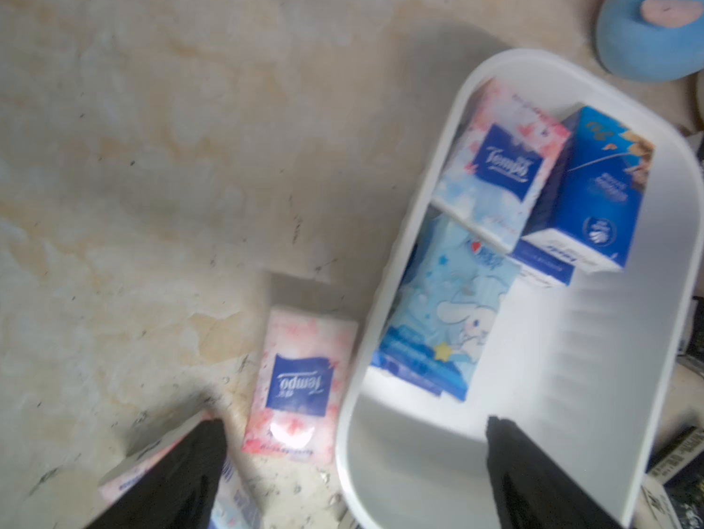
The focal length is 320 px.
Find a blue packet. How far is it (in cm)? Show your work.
Location: (459, 276)
Edge pixels: (417, 376), (475, 236)
Size in pixels = √((475 − 417)² + (376 − 236)²) = 152 px
Real size ≈ 7.1 cm
Depth = focal length × real size ÷ size in pixels = 320 × 7.1 ÷ 152 = 14.9 cm
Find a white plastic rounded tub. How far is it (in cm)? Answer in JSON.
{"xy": [581, 345], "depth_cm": 21.9}
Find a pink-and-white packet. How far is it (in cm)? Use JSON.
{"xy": [302, 381], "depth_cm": 17.4}
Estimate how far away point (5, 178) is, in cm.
18.0
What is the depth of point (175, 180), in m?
0.195
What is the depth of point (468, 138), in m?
0.160
